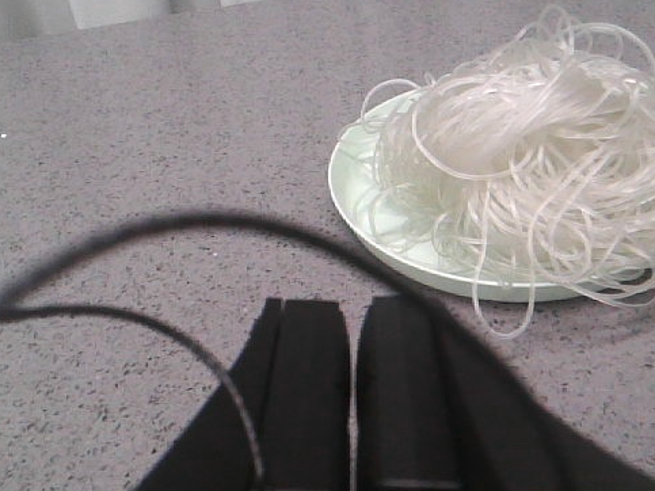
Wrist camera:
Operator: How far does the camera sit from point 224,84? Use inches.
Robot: 19.1 inches
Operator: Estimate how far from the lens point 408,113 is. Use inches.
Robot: 11.8 inches
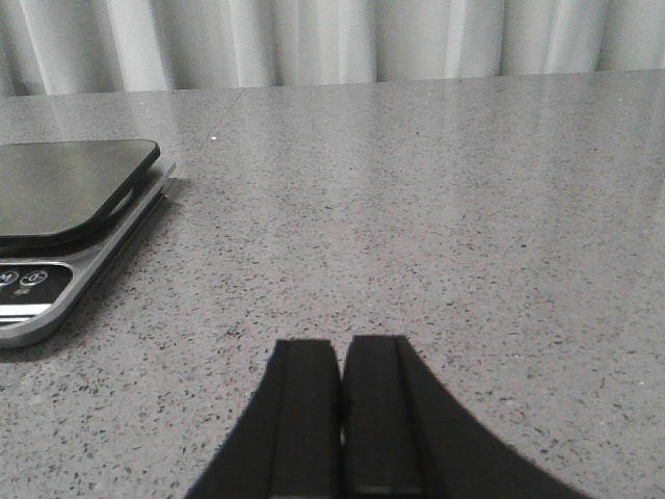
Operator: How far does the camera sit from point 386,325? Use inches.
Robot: 9.4 inches
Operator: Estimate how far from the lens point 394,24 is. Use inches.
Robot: 25.8 inches
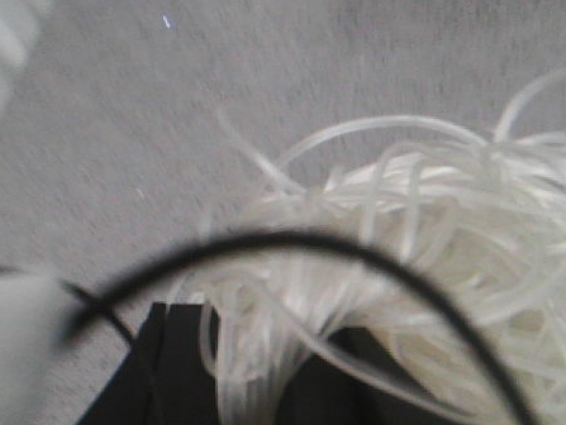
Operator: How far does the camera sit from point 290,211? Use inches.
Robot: 5.4 inches
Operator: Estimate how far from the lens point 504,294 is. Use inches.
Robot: 5.1 inches
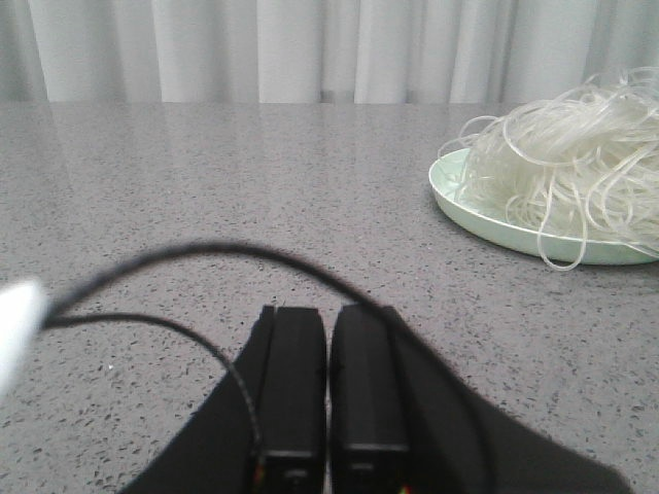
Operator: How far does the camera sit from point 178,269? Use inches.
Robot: 11.5 inches
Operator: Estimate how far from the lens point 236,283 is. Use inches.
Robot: 11.0 inches
